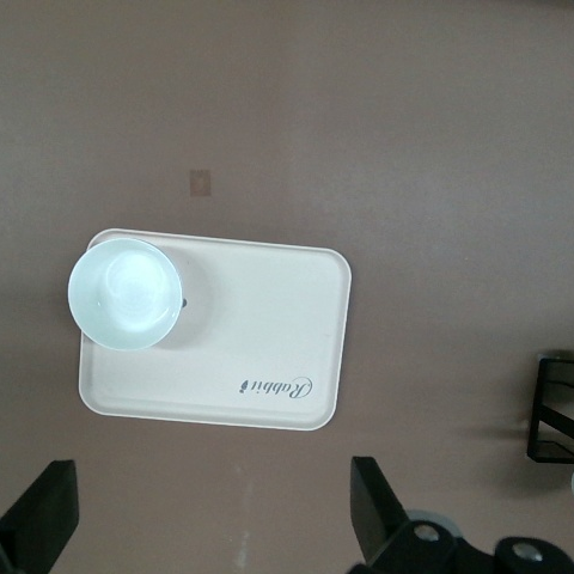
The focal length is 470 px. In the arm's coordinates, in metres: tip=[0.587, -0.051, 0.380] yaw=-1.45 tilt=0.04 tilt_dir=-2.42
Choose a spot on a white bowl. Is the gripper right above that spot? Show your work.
White bowl: at (126, 292)
Where the gripper would land: (228, 304)
Offset right in the image ≈ -0.115 m
Offset up in the image ≈ 0.020 m
Image right, in the arm's axes = (cos(yaw), sin(yaw)) = (cos(-1.45), sin(-1.45)) = (0.121, -0.993)
Image up, in the arm's axes = (-sin(yaw), cos(yaw)) = (0.993, 0.121)
Move = offset right × image right + offset up × image up = -0.115 × (0.121, -0.993) + 0.020 × (0.993, 0.121) = (0.006, 0.117) m
New position = tip + move = (0.587, -0.051) + (0.006, 0.117) = (0.593, 0.066) m
Distance to move = √(0.006² + 0.117²) = 0.117 m
Lined up (within 0.02 m)? 0.117 ≥ 0.02, so no
